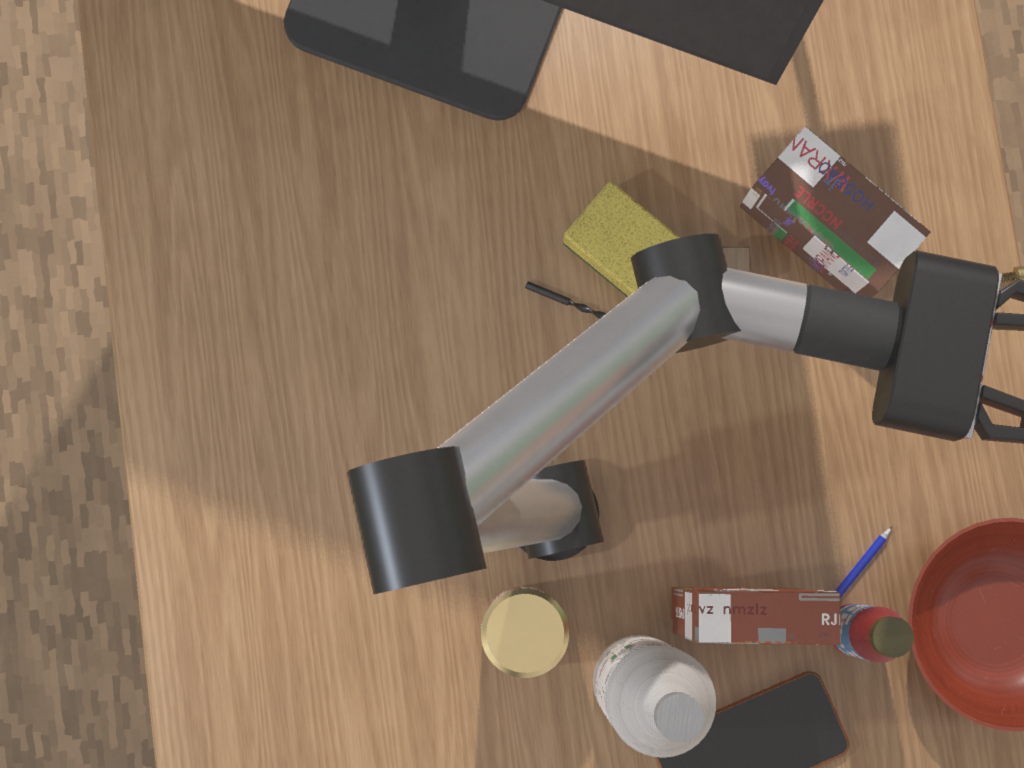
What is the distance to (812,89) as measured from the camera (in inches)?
51.82

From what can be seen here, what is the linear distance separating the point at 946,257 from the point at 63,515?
1569 millimetres

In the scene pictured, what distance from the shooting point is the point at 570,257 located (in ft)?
4.260

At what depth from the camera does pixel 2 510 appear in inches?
86.29

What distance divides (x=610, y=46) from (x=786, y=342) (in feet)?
1.547

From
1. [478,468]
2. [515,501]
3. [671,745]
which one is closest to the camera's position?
[478,468]

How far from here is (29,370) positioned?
221.5 centimetres

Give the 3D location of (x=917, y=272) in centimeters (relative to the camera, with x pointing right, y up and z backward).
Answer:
(24.5, 6.7, -92.8)

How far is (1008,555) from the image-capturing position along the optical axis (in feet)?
4.129

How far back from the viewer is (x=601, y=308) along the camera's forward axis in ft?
4.244

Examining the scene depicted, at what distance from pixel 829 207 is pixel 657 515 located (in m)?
0.287

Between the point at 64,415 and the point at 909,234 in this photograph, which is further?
the point at 64,415

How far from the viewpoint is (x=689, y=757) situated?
4.075 ft

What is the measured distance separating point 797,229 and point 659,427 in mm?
198

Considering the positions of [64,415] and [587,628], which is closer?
[587,628]

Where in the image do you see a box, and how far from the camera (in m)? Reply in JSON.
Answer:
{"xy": [756, 615], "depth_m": 1.086}

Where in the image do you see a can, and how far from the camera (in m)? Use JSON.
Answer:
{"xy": [524, 632], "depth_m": 1.141}

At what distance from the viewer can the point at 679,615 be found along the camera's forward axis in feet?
3.945

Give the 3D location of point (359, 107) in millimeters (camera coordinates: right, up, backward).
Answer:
(-130, 237, -1313)
